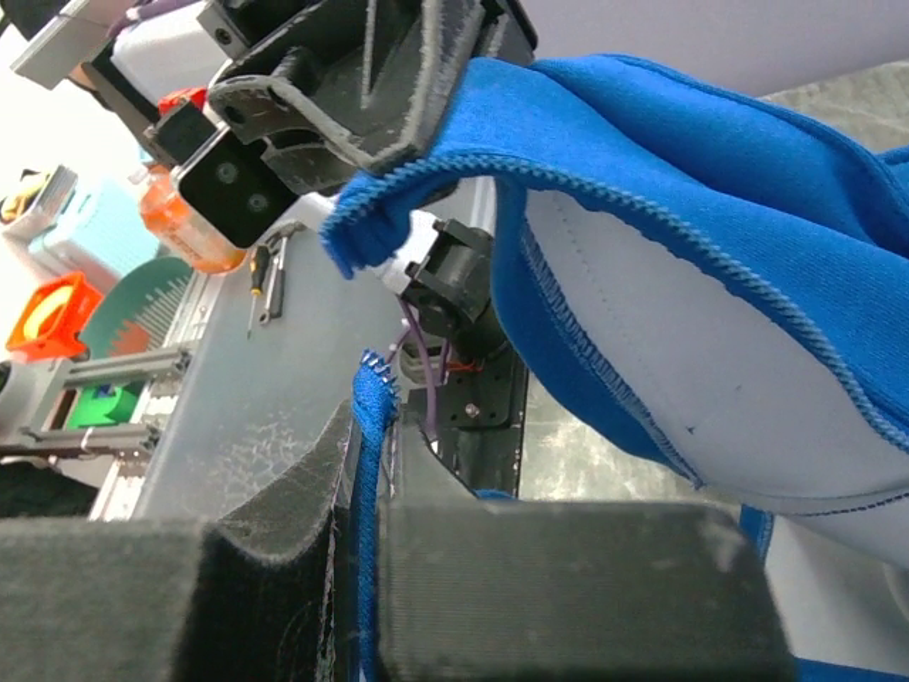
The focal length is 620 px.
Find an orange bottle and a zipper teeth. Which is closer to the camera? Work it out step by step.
Orange bottle: at (181, 228), depth ≈ 86.4 cm
Zipper teeth: at (482, 164), depth ≈ 12.5 cm
Depths: 12.5 < 86.4
Answer: zipper teeth
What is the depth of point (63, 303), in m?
2.27
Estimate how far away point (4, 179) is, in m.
2.51
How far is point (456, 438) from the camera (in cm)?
58.8
